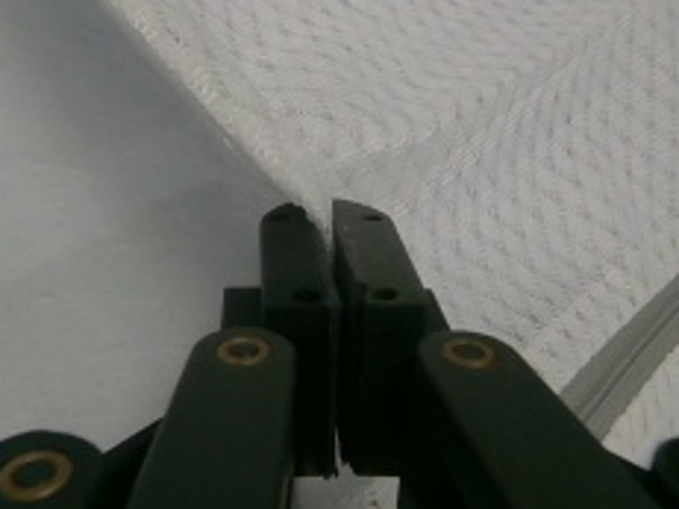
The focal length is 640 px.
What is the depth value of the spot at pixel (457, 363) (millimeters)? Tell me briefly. Looks like 77 millimeters.
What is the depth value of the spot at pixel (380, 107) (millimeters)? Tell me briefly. Looks like 175 millimeters.
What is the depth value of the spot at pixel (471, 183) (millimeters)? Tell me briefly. Looks like 179 millimeters.
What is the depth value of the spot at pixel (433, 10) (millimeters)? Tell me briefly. Looks like 193 millimeters.
